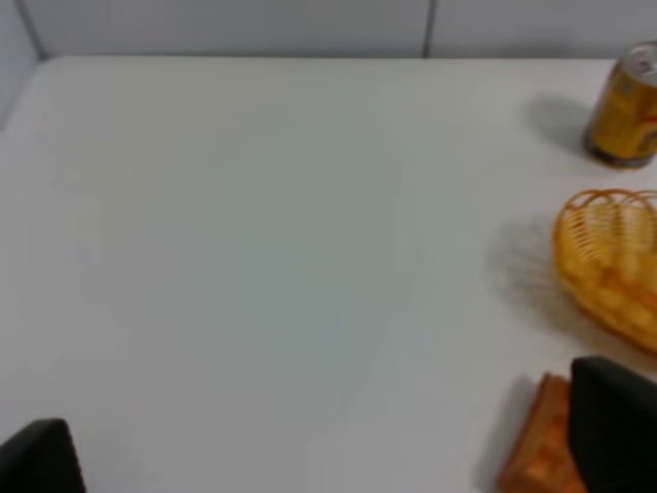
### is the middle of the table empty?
yes, it's clear

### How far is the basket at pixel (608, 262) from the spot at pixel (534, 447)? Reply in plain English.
The distance is about 156 mm.

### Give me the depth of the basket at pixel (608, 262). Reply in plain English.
452 mm, roughly.

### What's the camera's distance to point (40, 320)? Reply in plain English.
433 mm.

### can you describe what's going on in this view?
a white tabletop fills most of the view, with a gold can, a yellow woven basket and an orange-brown object along the right side. dark gripper fingers poke in at the bottom corners, and there's a pale grey panelled surface behind the table.

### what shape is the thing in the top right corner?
it's a cylinder.

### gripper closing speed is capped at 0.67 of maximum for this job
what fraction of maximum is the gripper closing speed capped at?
0.67 of maximum

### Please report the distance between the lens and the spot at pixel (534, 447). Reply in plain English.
Estimated at 371 mm.

